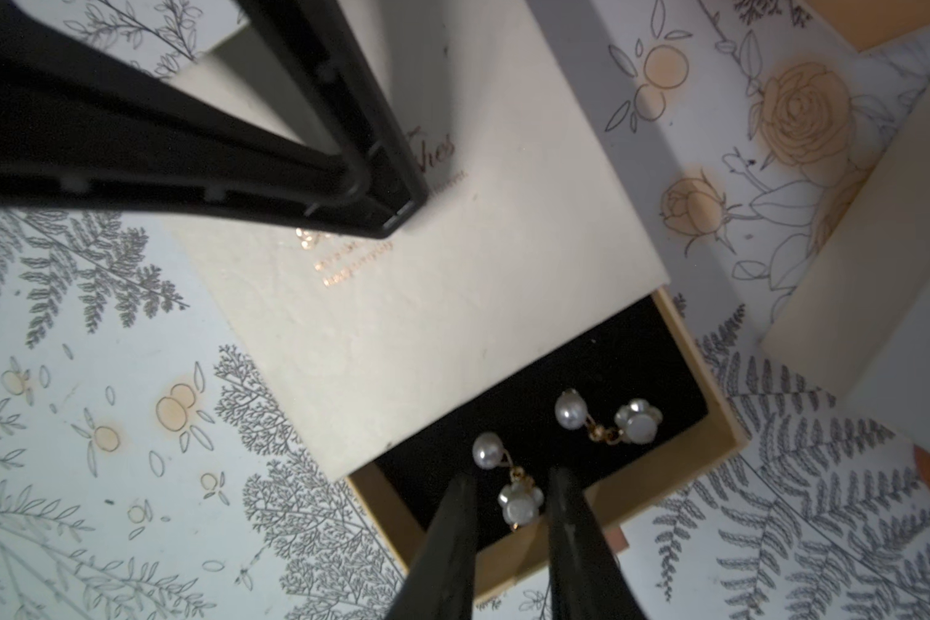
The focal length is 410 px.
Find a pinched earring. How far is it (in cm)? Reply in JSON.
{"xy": [521, 497], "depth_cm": 11.1}
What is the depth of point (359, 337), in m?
0.095
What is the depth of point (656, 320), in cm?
10.6
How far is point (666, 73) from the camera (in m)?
0.120
